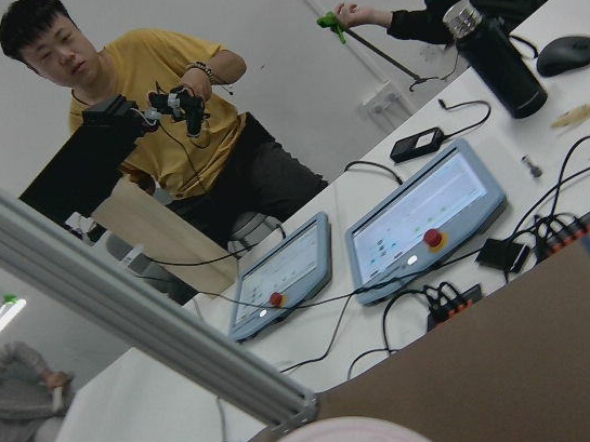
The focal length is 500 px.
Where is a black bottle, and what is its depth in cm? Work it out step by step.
Location: (482, 41)
Endpoints: (453, 5), (537, 108)
Size in pixels = sqrt((537 - 453)^2 + (108 - 5)^2) = 133 px
Physical size: about 23.1 cm
Depth = focal length * physical size / size in pixels = 500 * 23.1 / 133 = 86.8 cm
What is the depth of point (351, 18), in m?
1.504
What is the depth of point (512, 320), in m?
0.518
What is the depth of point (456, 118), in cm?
103.8
